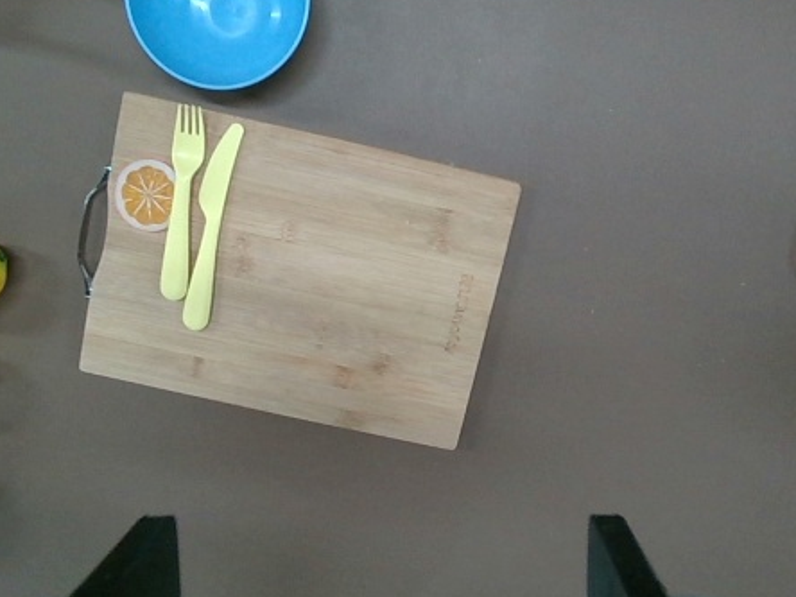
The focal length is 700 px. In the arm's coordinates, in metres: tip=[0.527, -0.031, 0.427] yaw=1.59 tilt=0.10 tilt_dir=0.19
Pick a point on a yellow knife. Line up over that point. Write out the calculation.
Yellow knife: at (214, 189)
Where the gripper would land: (408, 246)
Offset right in the image ≈ -0.156 m
Offset up in the image ≈ 0.051 m
Image right, in the arm's axes = (cos(yaw), sin(yaw)) = (cos(1.59), sin(1.59)) = (-0.019, 1.000)
Image up, in the arm's axes = (-sin(yaw), cos(yaw)) = (-1.000, -0.019)
Move = offset right × image right + offset up × image up = -0.156 × (-0.019, 1.000) + 0.051 × (-1.000, -0.019) = (-0.048, -0.157) m
Target = tip + move = (0.527, -0.031) + (-0.048, -0.157) = (0.479, -0.188) m
Length of the move = √((-0.048)² + (-0.157)²) = 0.164 m
Lined up to begin with (within 0.02 m)? 0.164 ≥ 0.02, so no
